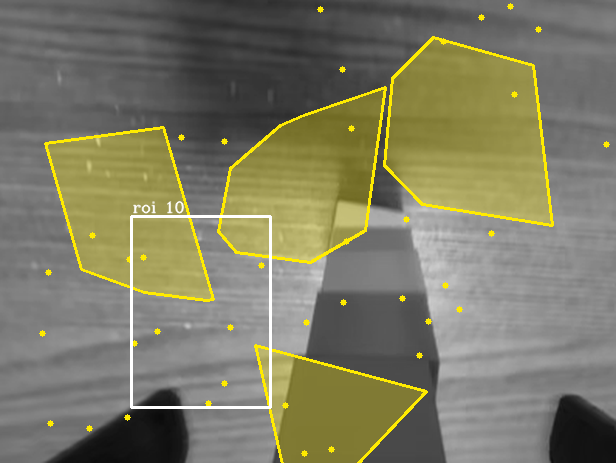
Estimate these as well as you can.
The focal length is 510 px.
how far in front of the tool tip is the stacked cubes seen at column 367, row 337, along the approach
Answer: 11 millimeters ahead.
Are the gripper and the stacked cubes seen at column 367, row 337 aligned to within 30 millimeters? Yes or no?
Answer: yes
